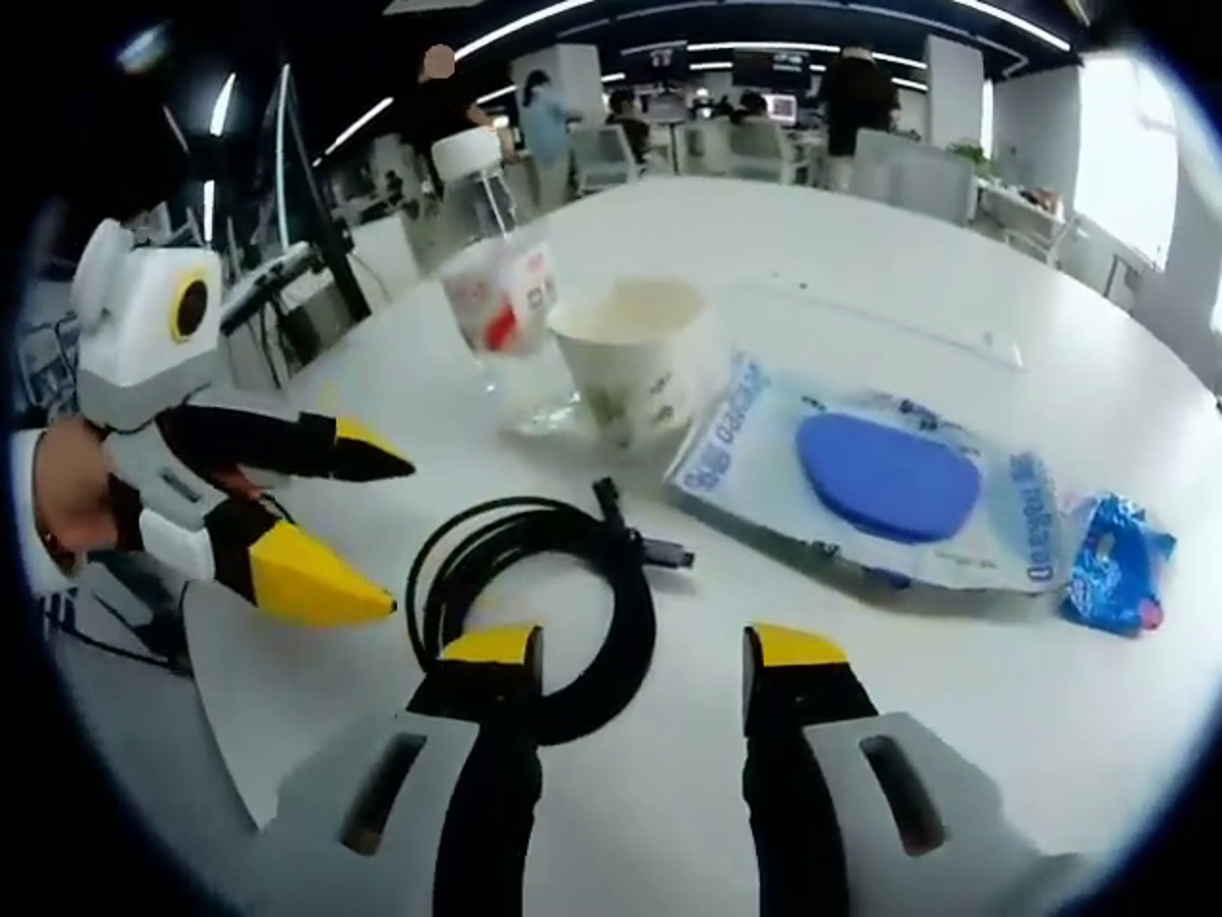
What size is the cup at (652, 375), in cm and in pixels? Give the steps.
Physical span: about 8.2 cm
Opposite edges: (615, 287), (677, 432)
Span in pixels = sqrt((677 - 615)^2 + (432 - 287)^2) = 158 px
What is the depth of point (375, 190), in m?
3.33
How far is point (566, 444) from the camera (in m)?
0.23
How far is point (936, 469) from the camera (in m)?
0.17
